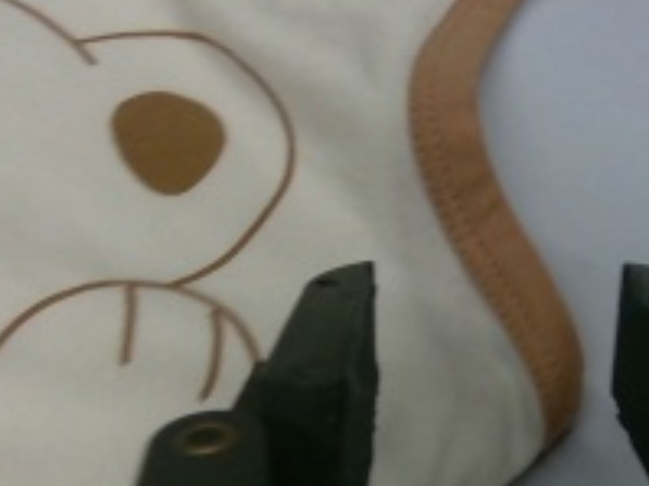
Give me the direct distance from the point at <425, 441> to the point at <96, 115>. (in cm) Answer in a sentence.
In the real scene, the point at <425, 441> and the point at <96, 115> are separated by 8.9cm, point to point.
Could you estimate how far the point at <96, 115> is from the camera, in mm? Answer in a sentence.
The distance between the lens and the point at <96, 115> is 147mm.
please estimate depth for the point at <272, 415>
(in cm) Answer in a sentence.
In this image, the depth of the point at <272, 415> is roughly 7.2cm.
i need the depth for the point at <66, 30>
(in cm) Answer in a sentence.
The point at <66, 30> has a depth from the camera of 15.7cm.
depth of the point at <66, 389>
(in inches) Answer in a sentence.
The range from the camera to the point at <66, 389> is 4.8in.
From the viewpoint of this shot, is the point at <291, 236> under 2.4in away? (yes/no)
No
